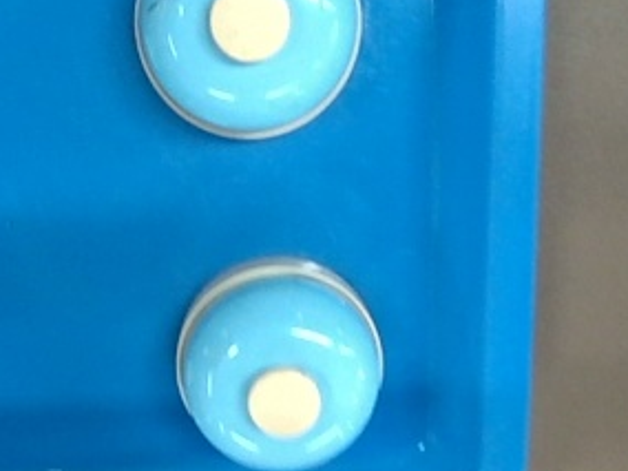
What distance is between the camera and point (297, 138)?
26.2cm

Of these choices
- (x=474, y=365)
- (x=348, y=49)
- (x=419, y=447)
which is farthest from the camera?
(x=419, y=447)

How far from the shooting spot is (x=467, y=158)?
0.816 ft

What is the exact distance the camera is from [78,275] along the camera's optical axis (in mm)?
267

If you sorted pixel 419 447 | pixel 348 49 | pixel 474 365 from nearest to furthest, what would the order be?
pixel 348 49 < pixel 474 365 < pixel 419 447

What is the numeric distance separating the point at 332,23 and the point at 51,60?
88 mm

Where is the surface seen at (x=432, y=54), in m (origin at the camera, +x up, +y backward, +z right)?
(0.054, -0.259, 0.035)

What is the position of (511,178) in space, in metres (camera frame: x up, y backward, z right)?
(0.016, -0.240, 0.054)

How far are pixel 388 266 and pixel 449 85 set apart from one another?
0.059 m

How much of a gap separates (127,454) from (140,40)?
5.27 inches

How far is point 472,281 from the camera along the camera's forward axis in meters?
0.251

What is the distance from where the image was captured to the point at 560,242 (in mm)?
276

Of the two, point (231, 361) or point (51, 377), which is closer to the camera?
point (231, 361)

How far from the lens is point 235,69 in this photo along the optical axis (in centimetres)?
21.9

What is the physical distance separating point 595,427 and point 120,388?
0.521 feet

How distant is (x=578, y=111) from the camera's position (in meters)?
0.268

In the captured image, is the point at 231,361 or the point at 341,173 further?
the point at 341,173

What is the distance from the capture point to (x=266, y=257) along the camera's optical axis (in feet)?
0.880

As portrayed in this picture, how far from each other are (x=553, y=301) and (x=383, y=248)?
0.193 feet

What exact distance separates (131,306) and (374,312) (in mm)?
77

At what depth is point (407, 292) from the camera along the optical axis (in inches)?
10.76

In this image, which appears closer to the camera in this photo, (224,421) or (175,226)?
(224,421)

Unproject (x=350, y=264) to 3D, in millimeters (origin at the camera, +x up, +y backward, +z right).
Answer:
(-9, -271, 11)
